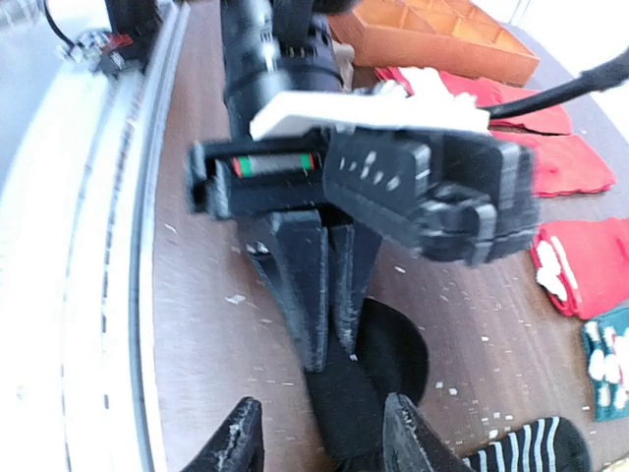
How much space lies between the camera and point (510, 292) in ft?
0.682

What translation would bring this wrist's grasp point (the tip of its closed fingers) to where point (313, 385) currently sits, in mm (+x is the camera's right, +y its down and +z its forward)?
(-5, 16, 53)

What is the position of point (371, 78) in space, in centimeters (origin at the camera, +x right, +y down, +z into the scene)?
(5.3, -15.8, 31.2)

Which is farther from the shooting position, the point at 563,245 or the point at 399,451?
the point at 563,245

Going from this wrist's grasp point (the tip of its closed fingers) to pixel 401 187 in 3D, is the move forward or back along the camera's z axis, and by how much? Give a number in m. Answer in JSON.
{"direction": "back", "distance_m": 0.029}

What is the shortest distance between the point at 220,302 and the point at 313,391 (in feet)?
0.236

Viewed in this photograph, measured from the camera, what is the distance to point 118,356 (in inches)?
5.97

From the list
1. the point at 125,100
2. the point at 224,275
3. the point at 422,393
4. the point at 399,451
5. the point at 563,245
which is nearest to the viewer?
the point at 399,451

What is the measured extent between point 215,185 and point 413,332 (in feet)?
0.442

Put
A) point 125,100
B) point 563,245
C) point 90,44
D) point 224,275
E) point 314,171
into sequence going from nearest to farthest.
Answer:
point 314,171 → point 224,275 → point 563,245 → point 125,100 → point 90,44

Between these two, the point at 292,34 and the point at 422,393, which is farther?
the point at 422,393

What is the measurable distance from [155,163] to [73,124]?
0.360 ft

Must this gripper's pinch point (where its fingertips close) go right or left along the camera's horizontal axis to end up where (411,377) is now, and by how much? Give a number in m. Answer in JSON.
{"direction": "right", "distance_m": 0.048}

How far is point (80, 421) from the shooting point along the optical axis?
5.03 inches

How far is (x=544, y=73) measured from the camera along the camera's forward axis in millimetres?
442

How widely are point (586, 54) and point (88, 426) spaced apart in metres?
0.863

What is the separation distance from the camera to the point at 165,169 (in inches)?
8.70

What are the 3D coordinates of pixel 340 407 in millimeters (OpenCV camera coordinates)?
(10, 79, 137)

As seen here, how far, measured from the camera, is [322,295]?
5.19 inches

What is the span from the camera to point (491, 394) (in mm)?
169

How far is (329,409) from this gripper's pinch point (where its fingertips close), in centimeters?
5.2

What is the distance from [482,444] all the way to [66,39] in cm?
59.1

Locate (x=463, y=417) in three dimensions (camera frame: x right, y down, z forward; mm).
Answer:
(83, 106, 161)

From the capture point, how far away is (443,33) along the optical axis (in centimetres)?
38.7

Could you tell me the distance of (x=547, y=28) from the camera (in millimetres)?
519

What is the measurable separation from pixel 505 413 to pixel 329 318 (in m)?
0.134

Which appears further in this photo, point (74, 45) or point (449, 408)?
point (74, 45)
